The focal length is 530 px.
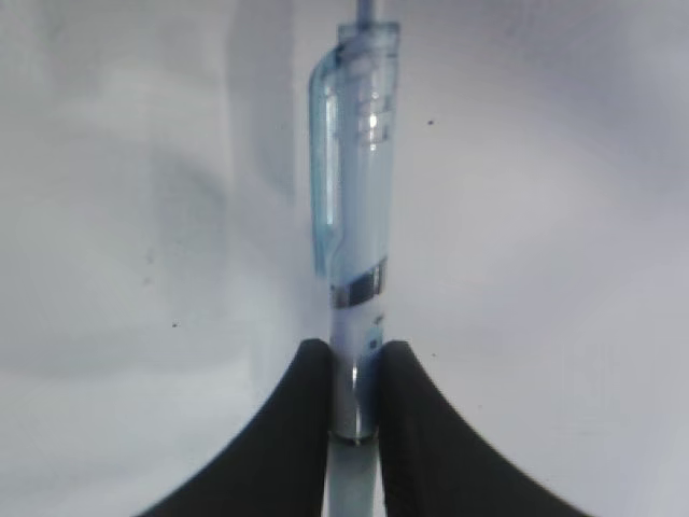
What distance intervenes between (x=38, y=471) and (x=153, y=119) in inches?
4.45

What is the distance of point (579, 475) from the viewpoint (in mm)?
183

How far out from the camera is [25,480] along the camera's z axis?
16.1cm

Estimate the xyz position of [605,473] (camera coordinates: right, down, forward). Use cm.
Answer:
(9.0, 8.0, 18.4)

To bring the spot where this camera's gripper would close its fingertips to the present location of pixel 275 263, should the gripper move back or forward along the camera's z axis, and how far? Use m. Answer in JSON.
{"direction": "forward", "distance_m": 0.025}

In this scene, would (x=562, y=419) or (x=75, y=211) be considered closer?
(x=75, y=211)

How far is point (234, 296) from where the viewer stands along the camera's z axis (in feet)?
0.486

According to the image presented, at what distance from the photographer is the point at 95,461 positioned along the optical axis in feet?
0.529

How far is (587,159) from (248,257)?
9.6 cm

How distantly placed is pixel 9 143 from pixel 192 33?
52mm

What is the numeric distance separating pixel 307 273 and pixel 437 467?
8.2 cm

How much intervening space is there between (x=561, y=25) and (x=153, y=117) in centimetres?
10.3

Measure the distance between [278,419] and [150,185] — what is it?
7.6 centimetres

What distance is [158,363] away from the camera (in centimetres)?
15.3

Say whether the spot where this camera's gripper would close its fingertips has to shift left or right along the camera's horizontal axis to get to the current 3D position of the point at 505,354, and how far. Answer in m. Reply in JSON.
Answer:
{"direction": "right", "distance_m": 0.047}

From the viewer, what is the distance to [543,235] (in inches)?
5.98

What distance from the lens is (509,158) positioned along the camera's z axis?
0.469 ft

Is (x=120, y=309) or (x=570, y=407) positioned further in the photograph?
(x=570, y=407)

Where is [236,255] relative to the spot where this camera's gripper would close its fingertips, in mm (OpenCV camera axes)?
(-32, -28, 24)

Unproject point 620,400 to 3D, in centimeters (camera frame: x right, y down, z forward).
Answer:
(9.0, 5.2, 17.4)

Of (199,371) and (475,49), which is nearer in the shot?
(475,49)

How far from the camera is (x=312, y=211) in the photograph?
14.2cm

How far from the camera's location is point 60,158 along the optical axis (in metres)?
0.131

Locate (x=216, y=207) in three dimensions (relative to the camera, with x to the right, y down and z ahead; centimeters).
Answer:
(-3.4, -0.9, 13.9)

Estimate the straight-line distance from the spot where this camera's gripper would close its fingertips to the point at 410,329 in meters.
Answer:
0.041
